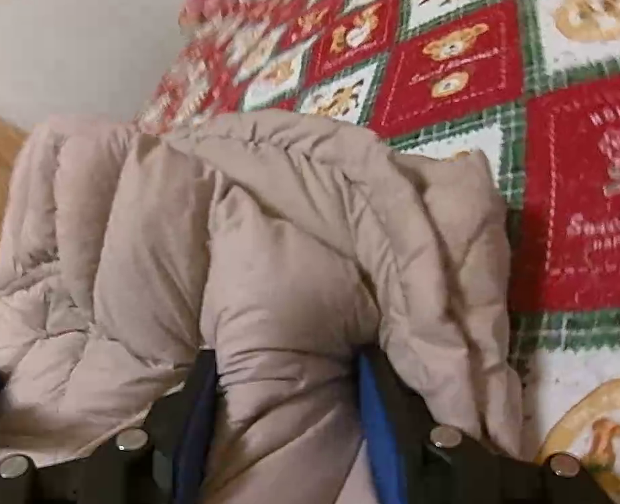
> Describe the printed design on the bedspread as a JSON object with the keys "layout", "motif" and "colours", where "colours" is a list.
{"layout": "patchwork of diamonds or squares", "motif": "teddy bears", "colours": ["red", "white", "green"]}
> Give me the range from the camera to the beige puffer jacket @ (274, 271). [centimetres] No need to be exact. Just the number.
11
> Farther one, the spot at pixel (463, 94) or the spot at pixel (33, 104)?
spot at pixel (33, 104)
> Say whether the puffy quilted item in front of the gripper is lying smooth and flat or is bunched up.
It is bunched up, with creases and folds.
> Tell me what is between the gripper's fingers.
A fold of beige, padded fabric is between the gripper's fingers.
